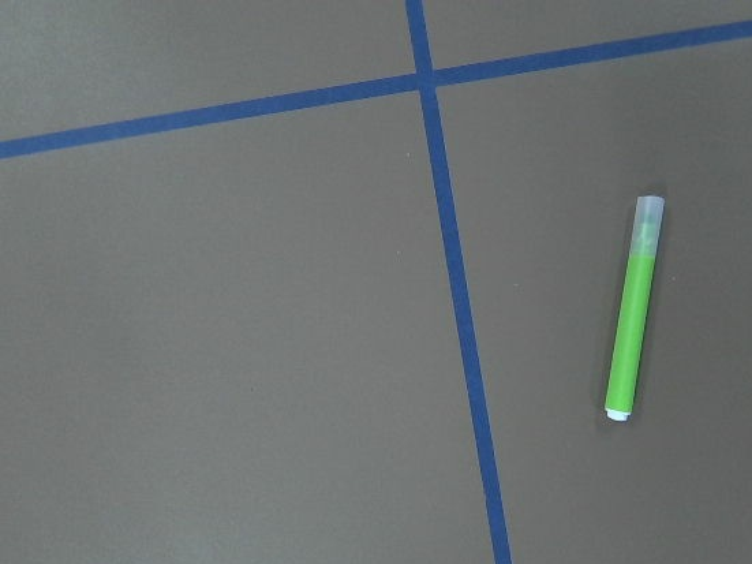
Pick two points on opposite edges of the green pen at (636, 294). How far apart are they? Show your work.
Real span ≈ 13.5 cm
Edges: (616, 421), (652, 196)
Span in the image = √((652 - 616)² + (421 - 196)²) = 228 px
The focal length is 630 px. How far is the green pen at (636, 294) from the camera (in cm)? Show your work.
Distance = focal length · real span / span in the image = 630 · 13.5 / 228 = 37.3 cm
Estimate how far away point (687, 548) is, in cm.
39.4
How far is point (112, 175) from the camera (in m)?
0.38
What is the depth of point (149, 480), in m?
0.39
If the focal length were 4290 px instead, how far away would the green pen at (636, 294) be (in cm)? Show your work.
Distance = focal length · real span / span in the image = 4290 · 13.5 / 228 = 254.0 cm
